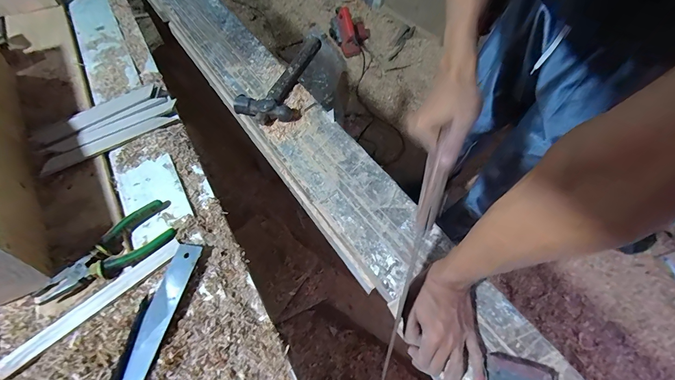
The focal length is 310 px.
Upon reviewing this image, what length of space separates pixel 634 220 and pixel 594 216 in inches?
0.76

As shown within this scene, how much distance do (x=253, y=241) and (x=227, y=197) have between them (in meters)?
0.177

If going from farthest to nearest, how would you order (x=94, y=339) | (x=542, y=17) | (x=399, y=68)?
(x=399, y=68), (x=542, y=17), (x=94, y=339)

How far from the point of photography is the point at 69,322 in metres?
0.384

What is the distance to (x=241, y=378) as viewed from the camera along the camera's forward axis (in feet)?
1.187

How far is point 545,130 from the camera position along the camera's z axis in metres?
0.511

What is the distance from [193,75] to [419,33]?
1097 millimetres

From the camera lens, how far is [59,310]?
0.401 m

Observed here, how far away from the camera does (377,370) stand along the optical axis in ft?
2.459

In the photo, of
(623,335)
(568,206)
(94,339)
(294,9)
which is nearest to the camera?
(568,206)

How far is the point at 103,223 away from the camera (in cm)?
47.4

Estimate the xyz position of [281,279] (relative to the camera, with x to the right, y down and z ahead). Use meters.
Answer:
(-0.145, 0.229, 0.791)

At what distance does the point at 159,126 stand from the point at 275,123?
21.6 cm

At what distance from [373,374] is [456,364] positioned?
44.2 centimetres

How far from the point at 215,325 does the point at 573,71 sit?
0.620 metres

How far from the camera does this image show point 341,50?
58.35 inches

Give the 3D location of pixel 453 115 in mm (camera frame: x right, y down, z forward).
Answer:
(125, -80, 333)

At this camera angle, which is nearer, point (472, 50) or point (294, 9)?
point (472, 50)

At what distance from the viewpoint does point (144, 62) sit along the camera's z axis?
67.6cm

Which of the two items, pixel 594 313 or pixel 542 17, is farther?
pixel 594 313

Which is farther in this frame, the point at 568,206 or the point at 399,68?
the point at 399,68

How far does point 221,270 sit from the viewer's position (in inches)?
17.52

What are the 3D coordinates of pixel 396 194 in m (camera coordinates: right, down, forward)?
(0.096, 0.008, 0.505)
